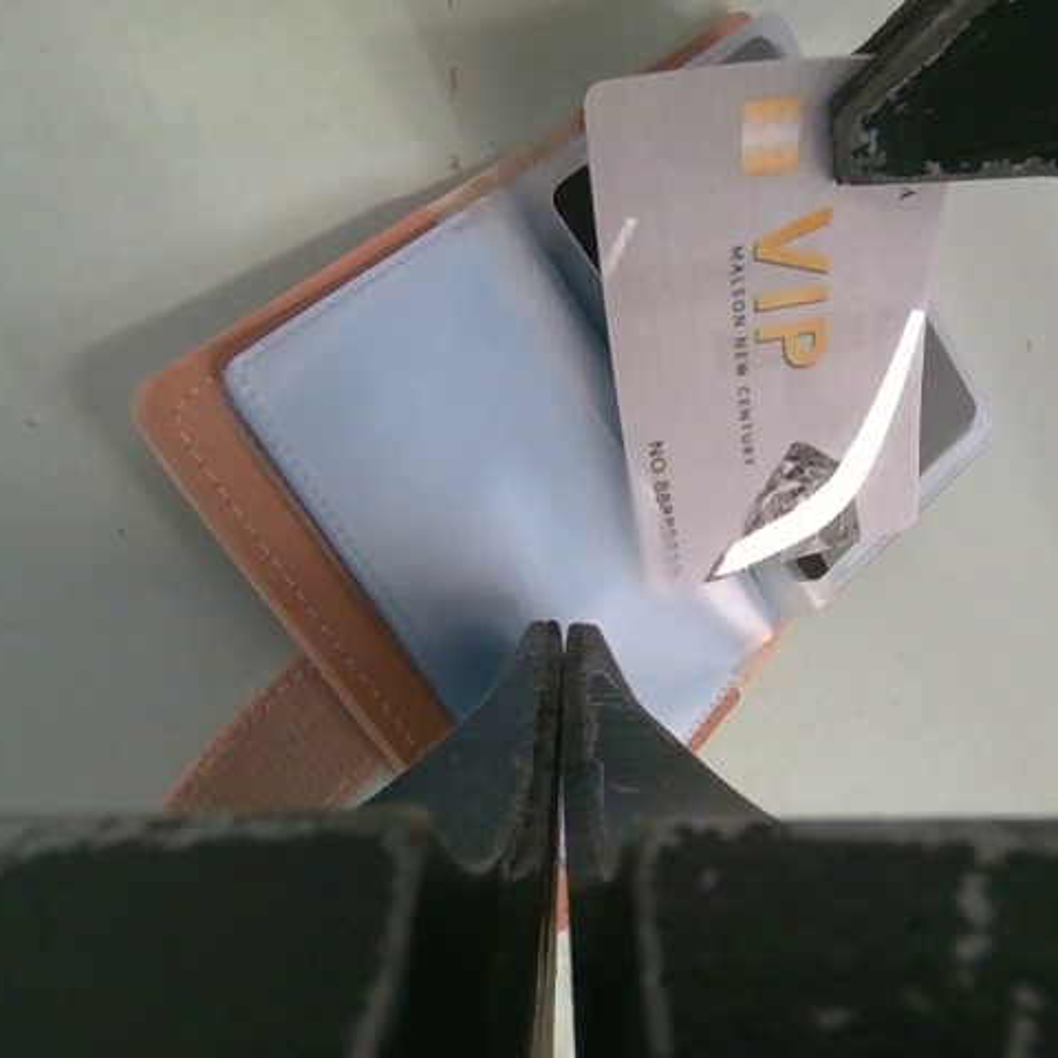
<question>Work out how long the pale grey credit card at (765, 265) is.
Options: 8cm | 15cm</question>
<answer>8cm</answer>
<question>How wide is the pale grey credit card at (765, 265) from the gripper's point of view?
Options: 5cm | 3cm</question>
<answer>5cm</answer>
